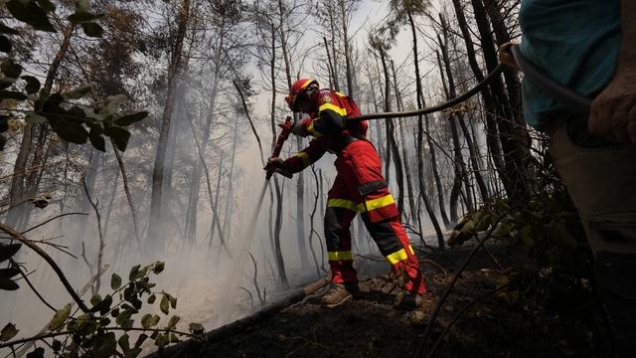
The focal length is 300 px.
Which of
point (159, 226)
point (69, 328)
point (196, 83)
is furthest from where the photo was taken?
point (196, 83)

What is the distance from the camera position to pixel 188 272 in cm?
1243

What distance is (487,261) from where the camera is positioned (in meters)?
3.08

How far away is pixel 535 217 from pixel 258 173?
86.1 ft

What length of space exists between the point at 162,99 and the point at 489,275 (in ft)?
42.6

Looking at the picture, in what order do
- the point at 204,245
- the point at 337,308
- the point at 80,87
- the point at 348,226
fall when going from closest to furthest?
the point at 80,87 → the point at 337,308 → the point at 348,226 → the point at 204,245

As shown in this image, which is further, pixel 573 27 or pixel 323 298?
pixel 323 298

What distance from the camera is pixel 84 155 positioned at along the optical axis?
67.9 feet

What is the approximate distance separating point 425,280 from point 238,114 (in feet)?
69.5

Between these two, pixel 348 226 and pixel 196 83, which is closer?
pixel 348 226

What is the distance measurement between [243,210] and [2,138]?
26.7 meters

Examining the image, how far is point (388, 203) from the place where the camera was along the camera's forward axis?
8.25 feet

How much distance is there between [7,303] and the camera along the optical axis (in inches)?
473

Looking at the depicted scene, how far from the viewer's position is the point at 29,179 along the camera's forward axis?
10047mm

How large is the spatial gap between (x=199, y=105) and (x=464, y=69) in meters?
15.3

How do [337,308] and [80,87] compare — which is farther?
[337,308]

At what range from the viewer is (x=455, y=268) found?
3.14 metres

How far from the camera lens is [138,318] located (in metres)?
7.01

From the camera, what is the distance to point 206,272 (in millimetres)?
12703

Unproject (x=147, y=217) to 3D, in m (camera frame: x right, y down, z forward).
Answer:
(-12.78, 2.87, 22.53)

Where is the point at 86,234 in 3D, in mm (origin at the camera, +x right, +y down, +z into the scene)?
(-14526, 3467, 18891)

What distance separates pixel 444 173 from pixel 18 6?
1113 inches

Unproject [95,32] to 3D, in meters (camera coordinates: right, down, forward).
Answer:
(-0.50, -0.33, 0.68)
